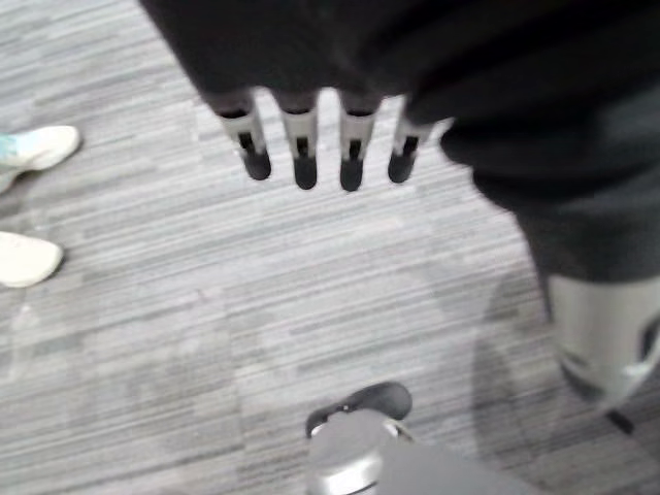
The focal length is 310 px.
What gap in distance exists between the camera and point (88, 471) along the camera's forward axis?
1.501 ft

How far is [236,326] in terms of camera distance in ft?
1.70

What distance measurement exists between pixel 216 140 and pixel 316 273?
37.0 cm

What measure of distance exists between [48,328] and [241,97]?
2.209 feet

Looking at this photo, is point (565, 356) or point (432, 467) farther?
point (432, 467)

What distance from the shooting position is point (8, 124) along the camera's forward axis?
712mm

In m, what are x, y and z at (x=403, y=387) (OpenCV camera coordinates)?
(0.096, 0.191, 0.459)

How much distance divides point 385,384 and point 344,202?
322 millimetres

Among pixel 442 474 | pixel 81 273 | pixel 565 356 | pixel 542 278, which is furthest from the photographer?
pixel 81 273

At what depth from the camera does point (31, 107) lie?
724mm

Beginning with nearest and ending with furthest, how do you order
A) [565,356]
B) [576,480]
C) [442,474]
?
[565,356], [442,474], [576,480]

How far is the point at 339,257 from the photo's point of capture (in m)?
0.55

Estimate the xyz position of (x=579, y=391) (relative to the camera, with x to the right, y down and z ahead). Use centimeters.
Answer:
(9.1, 5.1, 11.8)

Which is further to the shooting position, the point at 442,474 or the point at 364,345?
the point at 364,345

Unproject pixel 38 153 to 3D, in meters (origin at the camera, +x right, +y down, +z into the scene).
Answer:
(-0.615, -0.213, 0.637)

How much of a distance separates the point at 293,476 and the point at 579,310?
489 mm

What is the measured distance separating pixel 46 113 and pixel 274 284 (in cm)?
69.9

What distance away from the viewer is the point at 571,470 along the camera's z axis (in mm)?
423

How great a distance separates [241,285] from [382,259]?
0.814 ft

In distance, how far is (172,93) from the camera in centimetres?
70.9

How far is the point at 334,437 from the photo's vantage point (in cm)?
30.3

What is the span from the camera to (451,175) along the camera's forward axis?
0.59m
